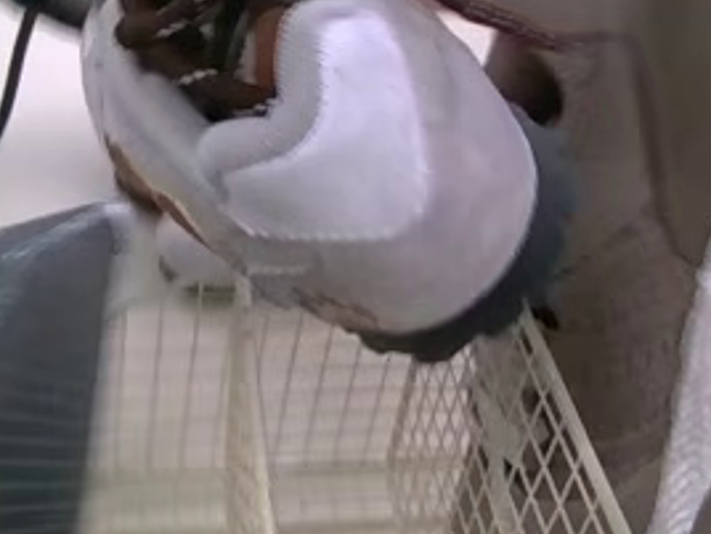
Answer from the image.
### How far does pixel <516, 431> lie from the point of view of this shot (inches)?
11.8

### Say which is more distant from the camera: pixel <30, 349> or pixel <622, 9>.
pixel <622, 9>

### Which lies at the greater depth: pixel <131, 38> or pixel <619, 245>?
pixel <619, 245>

### Pixel <30, 349> from pixel <516, 431>, distance (inches)?
9.3

